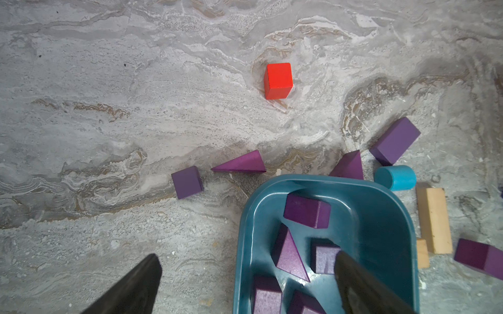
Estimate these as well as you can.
From the end effector fingertips to the teal storage bin at x=381, y=187 it is 14.7cm.
The lateral shift required before the jaws line up with the purple cube at x=188, y=181 is 6.9cm left.
Along where the gripper points, the separation between its tips and the purple cube at x=188, y=181 is 11.1cm.
